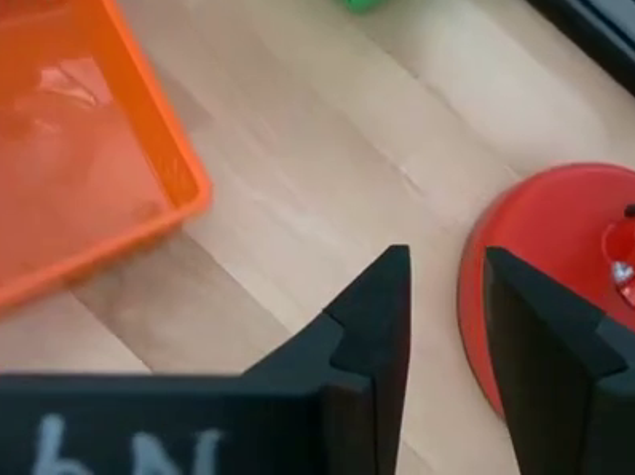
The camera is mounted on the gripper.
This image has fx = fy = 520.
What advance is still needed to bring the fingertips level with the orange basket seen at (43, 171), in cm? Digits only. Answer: 11.7
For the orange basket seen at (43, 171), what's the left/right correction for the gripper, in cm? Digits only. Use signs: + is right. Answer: -16.6
